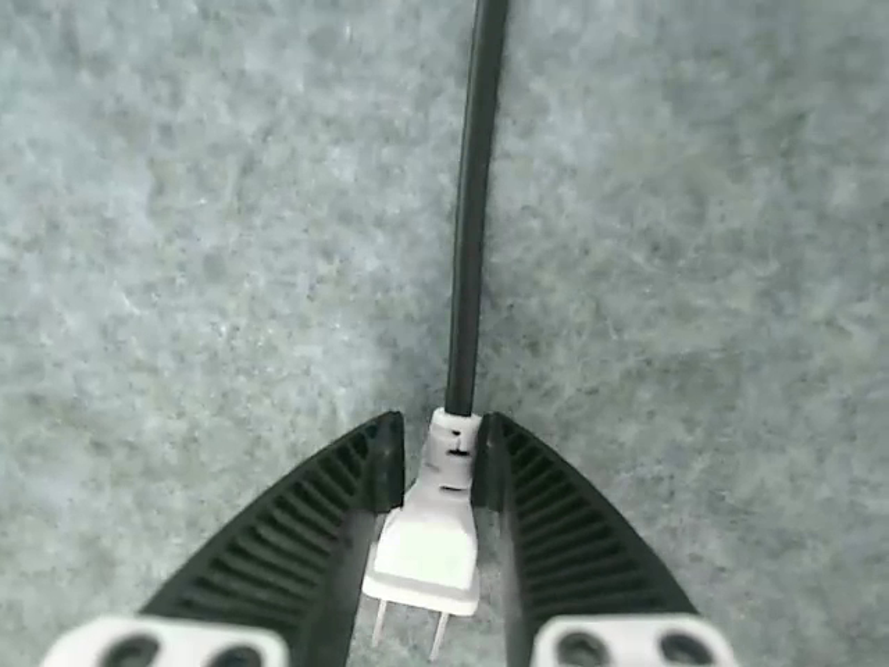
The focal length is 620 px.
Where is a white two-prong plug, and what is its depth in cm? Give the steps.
Location: (421, 563)
Opposite edges: (385, 522), (477, 542)
Span in pixels = √((477 - 385)² + (542 - 522)²) = 94 px
Real span ≈ 1.9 cm
Depth = focal length × real span / span in pixels = 620 × 1.9 / 94 = 12.5 cm
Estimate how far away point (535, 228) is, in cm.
12.1
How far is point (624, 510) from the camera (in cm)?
13.1
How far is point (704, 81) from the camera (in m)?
0.12
